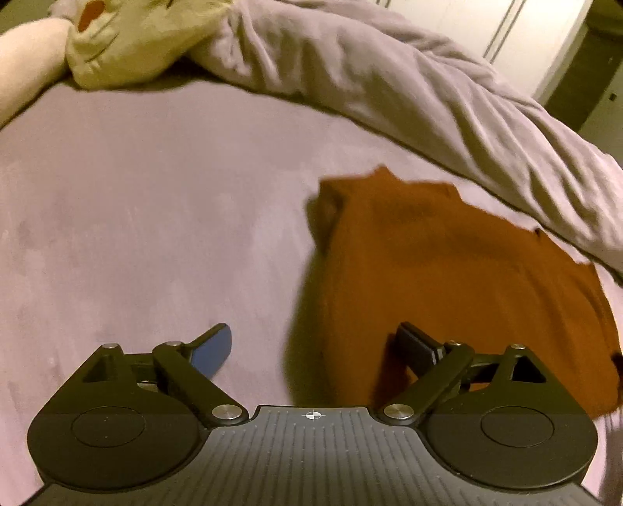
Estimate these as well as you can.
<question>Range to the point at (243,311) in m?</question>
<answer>Approximately 0.170 m</answer>
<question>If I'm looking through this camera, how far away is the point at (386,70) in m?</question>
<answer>Approximately 0.310 m</answer>
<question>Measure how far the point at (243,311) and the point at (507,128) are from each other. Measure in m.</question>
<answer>Approximately 0.426 m</answer>
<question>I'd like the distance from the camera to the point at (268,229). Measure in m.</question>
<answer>Approximately 0.213 m</answer>
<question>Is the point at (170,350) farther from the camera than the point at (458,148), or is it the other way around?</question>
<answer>The point at (458,148)</answer>
